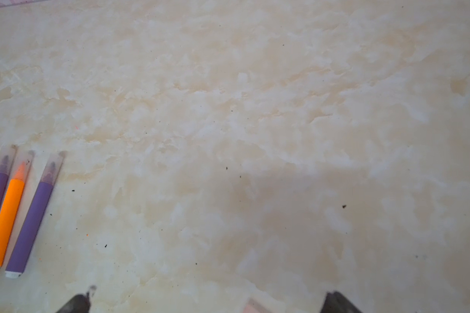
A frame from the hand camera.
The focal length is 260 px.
(1) Which side of the photo, bottom or top, should a crop start from so that the pen cap at <52, 166> disappears before the purple pen at <29, 229>?
Solution: top
(2) If the screen darkens row by row starting at the top, which of the purple pen at <29, 229> or the pen cap at <52, 166> goes dark first?
Solution: the pen cap
